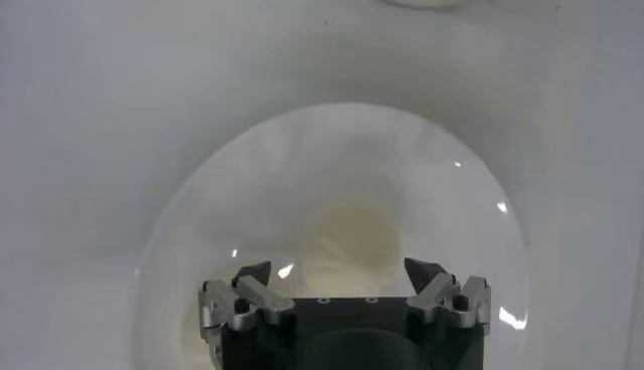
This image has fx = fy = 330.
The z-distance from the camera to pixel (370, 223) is 26.5 centimetres.
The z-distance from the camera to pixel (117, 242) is 22.5 centimetres.
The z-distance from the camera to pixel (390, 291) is 27.2 centimetres.
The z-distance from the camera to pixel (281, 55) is 24.8 centimetres.
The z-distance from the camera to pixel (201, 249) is 22.8 centimetres.
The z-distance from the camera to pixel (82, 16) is 21.6 centimetres.
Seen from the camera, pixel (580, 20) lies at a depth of 31.5 centimetres.
